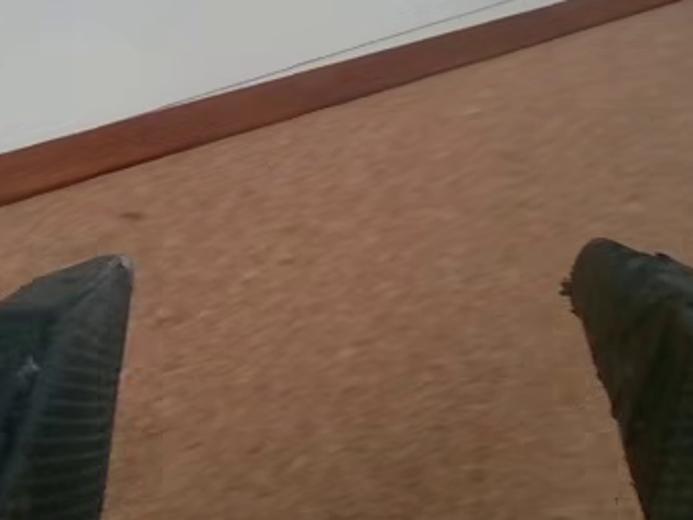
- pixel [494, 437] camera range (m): 0.18
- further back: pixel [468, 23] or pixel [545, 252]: pixel [468, 23]
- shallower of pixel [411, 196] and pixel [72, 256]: pixel [72, 256]
